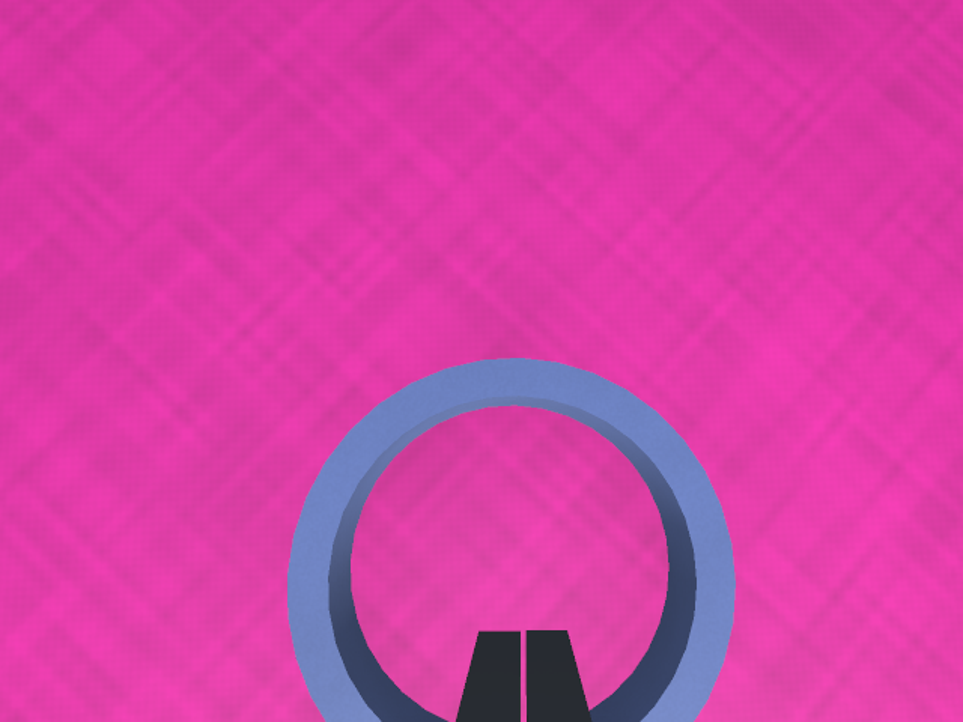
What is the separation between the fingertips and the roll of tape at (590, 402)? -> 52 mm.
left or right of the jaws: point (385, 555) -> Left.
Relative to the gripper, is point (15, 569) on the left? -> Yes.
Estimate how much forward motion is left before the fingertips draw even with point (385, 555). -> 43 mm.
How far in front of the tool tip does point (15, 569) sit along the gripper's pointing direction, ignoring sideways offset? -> 39 mm.
